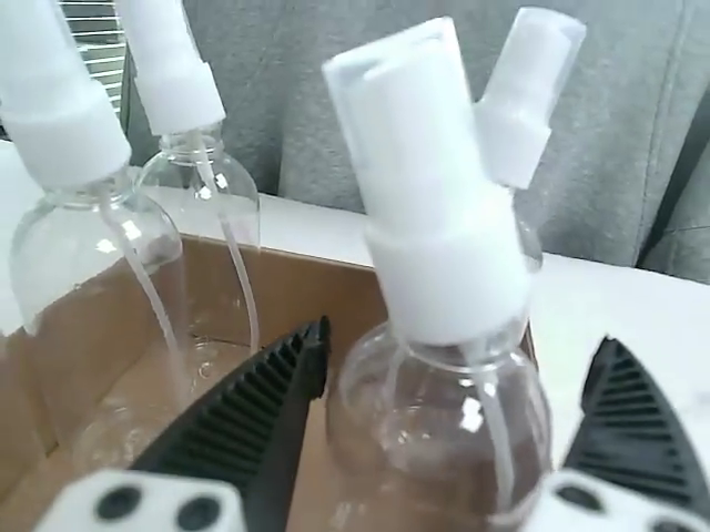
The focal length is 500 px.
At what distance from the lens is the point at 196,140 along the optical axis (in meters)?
0.156

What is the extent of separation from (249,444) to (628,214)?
0.365 metres

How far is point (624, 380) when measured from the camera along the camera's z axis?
0.341 ft

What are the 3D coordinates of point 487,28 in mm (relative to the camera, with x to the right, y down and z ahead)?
(83, -158, 333)

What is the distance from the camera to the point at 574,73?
33.4 cm

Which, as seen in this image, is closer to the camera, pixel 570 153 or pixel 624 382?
pixel 624 382

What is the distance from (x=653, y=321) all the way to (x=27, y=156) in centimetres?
35.1

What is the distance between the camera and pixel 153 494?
7.2 cm

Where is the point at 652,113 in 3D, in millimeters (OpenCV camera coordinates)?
(196, -103, 339)

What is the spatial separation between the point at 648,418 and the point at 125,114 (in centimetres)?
48.5

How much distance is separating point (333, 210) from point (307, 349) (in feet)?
1.028

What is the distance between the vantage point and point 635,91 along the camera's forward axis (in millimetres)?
333

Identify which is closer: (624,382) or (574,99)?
(624,382)

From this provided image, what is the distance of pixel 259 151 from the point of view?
43.1 cm

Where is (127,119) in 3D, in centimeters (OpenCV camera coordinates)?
(-21.6, -13.5, 46.2)

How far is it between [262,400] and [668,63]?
348 mm

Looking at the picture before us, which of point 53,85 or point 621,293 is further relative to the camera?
point 621,293

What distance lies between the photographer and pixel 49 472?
178 mm

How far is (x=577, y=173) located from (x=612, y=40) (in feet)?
0.292

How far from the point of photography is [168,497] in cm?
7.2

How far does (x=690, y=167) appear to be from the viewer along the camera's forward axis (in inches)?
13.91
